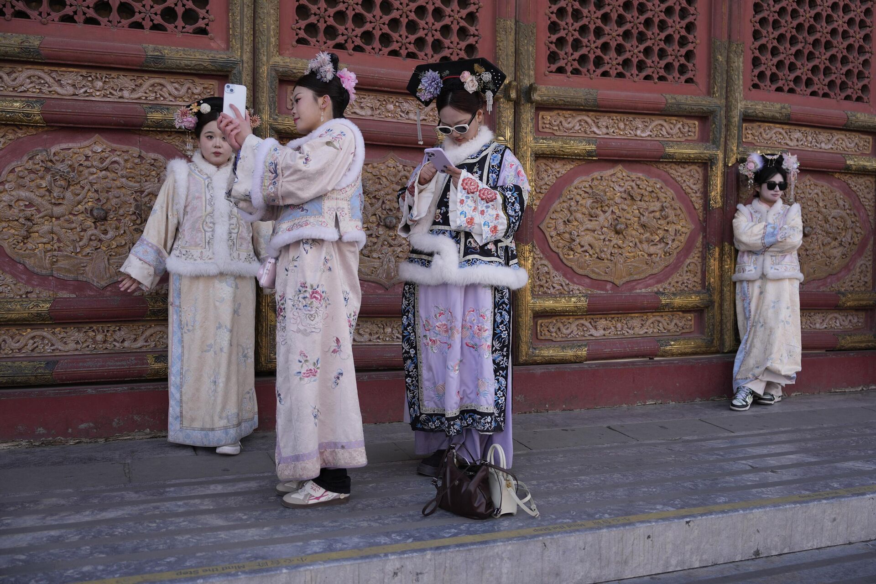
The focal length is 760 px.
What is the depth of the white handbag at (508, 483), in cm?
300.8
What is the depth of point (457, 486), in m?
2.984
